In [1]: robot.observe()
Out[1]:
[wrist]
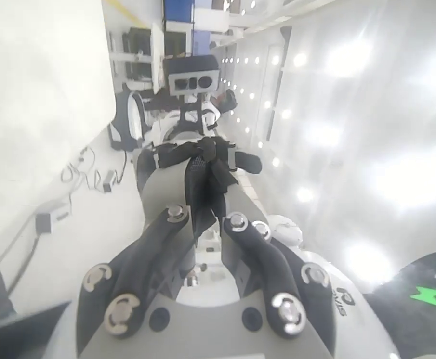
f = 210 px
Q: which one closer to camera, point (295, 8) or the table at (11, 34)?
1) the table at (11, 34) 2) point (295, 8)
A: 1
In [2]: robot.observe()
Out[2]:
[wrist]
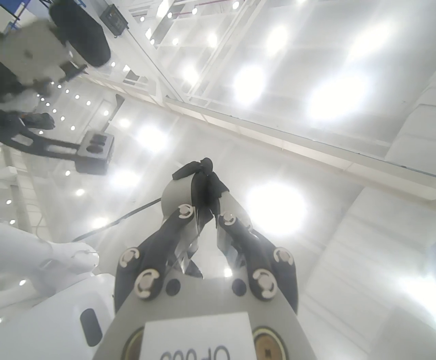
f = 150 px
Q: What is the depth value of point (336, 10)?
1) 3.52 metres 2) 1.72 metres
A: 1
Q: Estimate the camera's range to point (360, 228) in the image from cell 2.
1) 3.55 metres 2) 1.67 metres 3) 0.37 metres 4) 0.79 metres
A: 1
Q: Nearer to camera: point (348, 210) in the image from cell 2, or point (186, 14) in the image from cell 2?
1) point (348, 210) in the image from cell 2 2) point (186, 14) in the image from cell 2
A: 1
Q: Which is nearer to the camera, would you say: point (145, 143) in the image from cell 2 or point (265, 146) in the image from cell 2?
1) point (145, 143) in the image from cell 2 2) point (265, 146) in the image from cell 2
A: 2
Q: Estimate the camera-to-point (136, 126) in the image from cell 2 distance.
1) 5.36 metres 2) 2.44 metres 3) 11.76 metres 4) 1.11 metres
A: 1
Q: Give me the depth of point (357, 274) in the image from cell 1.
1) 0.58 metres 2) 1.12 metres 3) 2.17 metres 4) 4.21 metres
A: 4
